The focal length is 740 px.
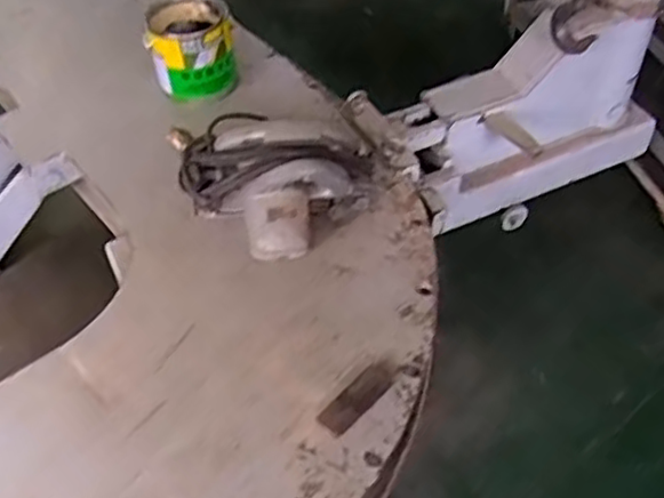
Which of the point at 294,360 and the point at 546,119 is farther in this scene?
the point at 546,119

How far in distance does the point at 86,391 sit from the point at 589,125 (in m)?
1.12

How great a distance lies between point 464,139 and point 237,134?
466mm

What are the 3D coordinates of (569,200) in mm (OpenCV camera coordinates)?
(606, -124, 1870)

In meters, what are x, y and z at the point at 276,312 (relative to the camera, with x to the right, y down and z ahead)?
(-0.086, 0.097, 1.128)

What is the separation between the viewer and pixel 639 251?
73.53 inches

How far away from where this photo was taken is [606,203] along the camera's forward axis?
1.84 m

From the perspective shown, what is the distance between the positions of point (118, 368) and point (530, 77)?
3.042 feet

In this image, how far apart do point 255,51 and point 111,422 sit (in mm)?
872

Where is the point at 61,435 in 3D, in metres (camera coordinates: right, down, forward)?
(-0.366, 0.253, 1.002)

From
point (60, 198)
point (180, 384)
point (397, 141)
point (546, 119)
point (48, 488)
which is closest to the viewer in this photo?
point (48, 488)

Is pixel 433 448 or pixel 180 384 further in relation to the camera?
pixel 433 448

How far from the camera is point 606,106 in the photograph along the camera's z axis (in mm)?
1517

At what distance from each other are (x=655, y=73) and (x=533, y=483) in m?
1.46

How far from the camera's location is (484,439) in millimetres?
1440

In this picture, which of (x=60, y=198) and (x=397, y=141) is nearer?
(x=397, y=141)

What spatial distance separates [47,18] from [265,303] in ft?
3.36

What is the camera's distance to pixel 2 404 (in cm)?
103.1

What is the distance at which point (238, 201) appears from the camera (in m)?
1.23

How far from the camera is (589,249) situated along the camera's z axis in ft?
6.27

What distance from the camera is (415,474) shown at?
56.60 inches

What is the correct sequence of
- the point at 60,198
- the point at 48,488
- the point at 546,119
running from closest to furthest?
1. the point at 48,488
2. the point at 546,119
3. the point at 60,198

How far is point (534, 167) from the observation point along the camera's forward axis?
1484 millimetres
